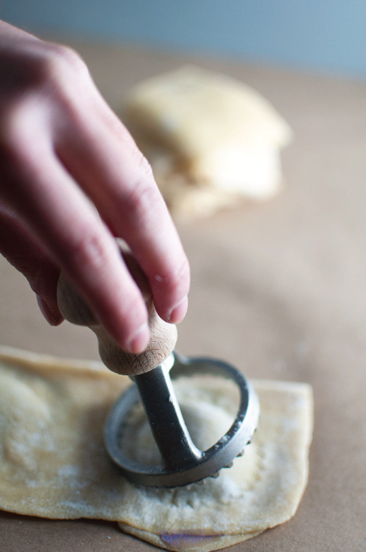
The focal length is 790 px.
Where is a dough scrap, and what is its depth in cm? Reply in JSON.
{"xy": [206, 140], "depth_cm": 49.7}
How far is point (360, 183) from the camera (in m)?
0.543
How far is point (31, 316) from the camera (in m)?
0.408
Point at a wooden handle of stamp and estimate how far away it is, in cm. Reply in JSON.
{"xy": [106, 341], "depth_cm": 26.9}
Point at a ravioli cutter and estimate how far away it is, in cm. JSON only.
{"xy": [163, 398], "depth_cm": 28.2}
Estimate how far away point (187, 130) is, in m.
0.505
